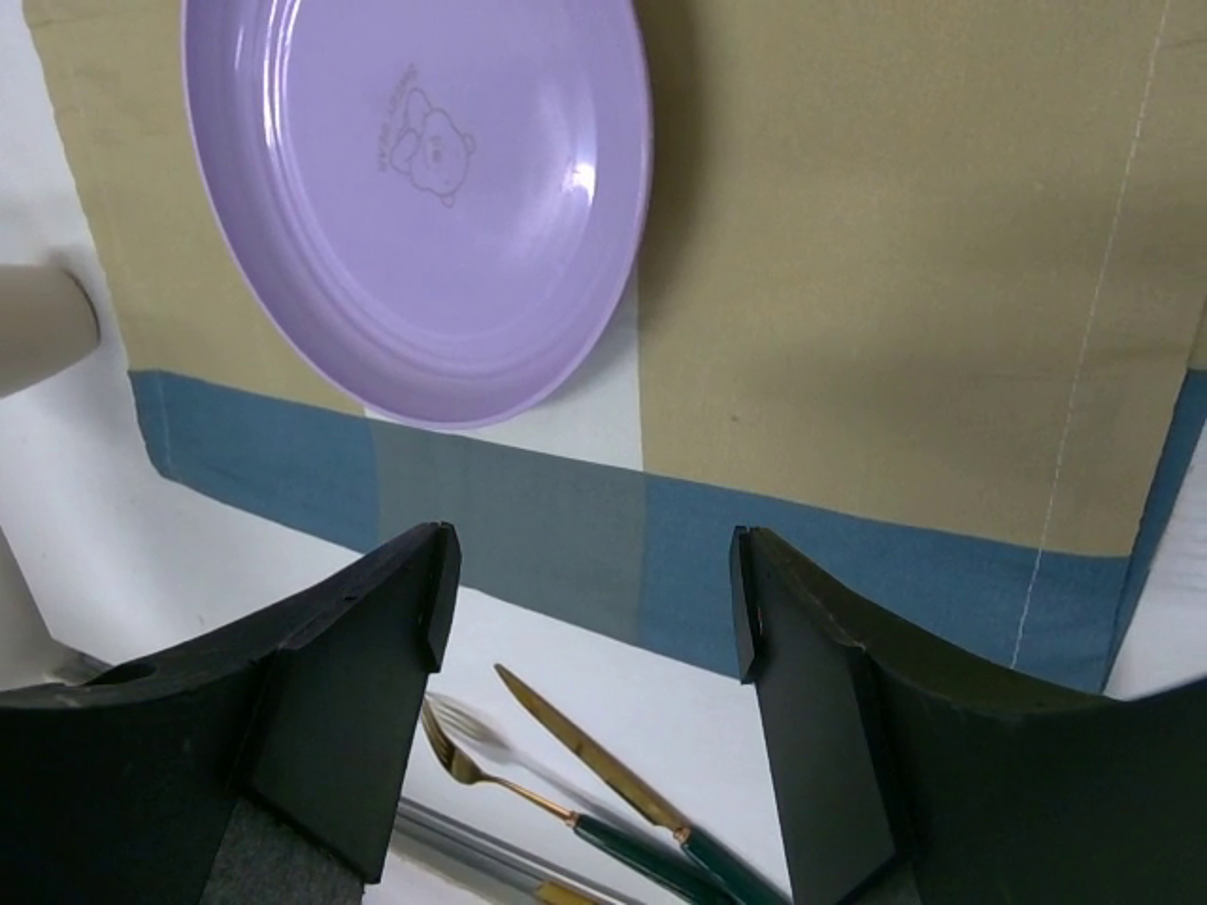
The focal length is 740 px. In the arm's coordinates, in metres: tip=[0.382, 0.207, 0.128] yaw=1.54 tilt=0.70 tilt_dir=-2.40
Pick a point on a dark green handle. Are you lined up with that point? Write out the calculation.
Dark green handle: pixel (630, 849)
Going straight down, the gripper lands at: (773, 398)
Error right in the image ≈ -0.052 m
Error up in the image ≈ -0.234 m
Image right, in the arm's axes = (cos(yaw), sin(yaw)) = (cos(1.54), sin(1.54)) = (0.031, 1.000)
Image up, in the arm's axes = (-sin(yaw), cos(yaw)) = (-1.000, 0.031)
Move = error right * image right + error up * image up = -0.052 * (0.031, 1.000) + (-0.234) * (-1.000, 0.031) = (0.232, -0.059) m
New position = tip + move = (0.382, 0.207) + (0.232, -0.059) = (0.614, 0.148) m
Length of the move = sqrt(0.232^2 + (-0.059)^2) = 0.239 m
Lined up (within 0.02 m)? 0.239 >= 0.02, so no
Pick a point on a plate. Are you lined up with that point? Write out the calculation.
Plate: pixel (425, 168)
Going straight down, the gripper lands at: (773, 398)
Error right in the image ≈ -0.133 m
Error up in the image ≈ 0.066 m
Image right, in the arm's axes = (cos(yaw), sin(yaw)) = (cos(1.54), sin(1.54)) = (0.031, 1.000)
Image up, in the arm's axes = (-sin(yaw), cos(yaw)) = (-1.000, 0.031)
Move = error right * image right + error up * image up = -0.133 * (0.031, 1.000) + 0.066 * (-1.000, 0.031) = (-0.070, -0.131) m
New position = tip + move = (0.382, 0.207) + (-0.070, -0.131) = (0.312, 0.076) m
Length of the move = sqrt((-0.070)^2 + (-0.131)^2) = 0.149 m
Lined up (within 0.02 m)? 0.149 >= 0.02, so no
